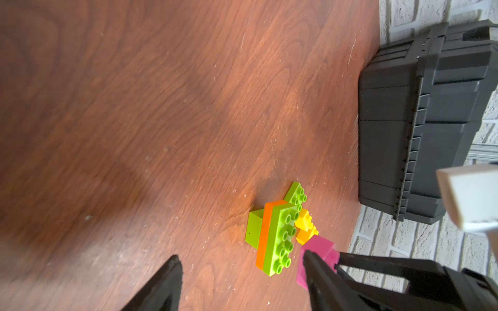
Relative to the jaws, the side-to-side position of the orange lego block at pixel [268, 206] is 2.3 centimetres to the right.
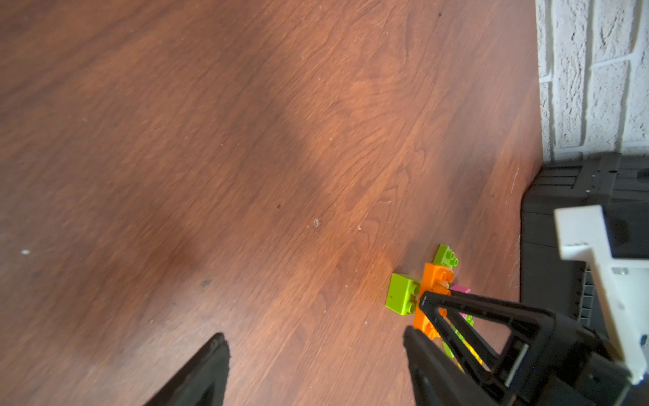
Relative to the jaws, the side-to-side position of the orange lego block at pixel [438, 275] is 11.4 centimetres to the right.
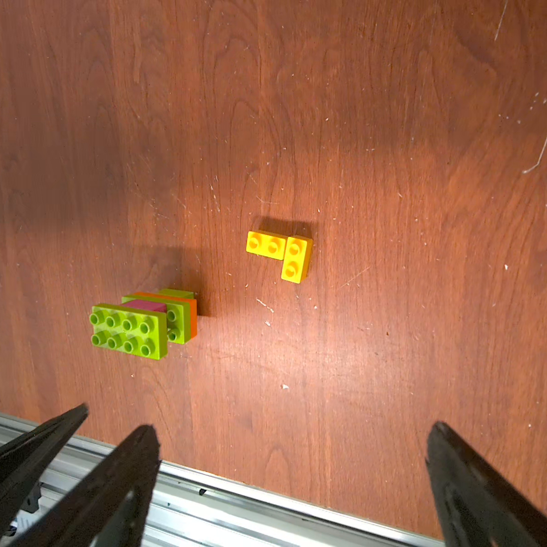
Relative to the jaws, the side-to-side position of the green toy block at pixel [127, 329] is 13.7 centimetres to the left.
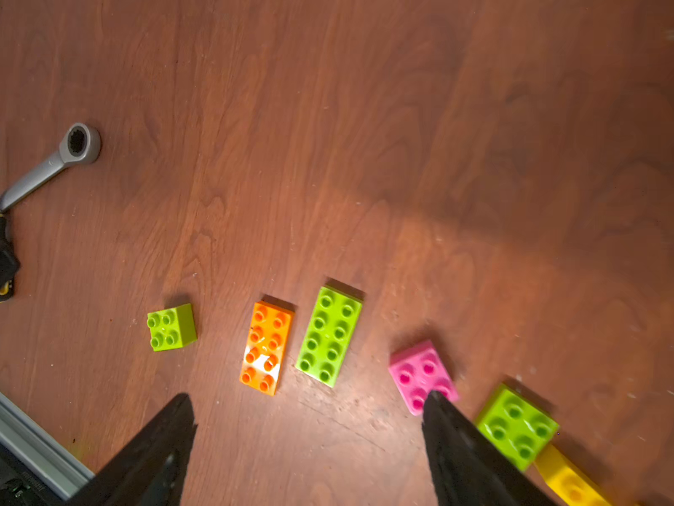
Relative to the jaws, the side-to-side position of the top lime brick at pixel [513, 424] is 12.3 centimetres to the right.
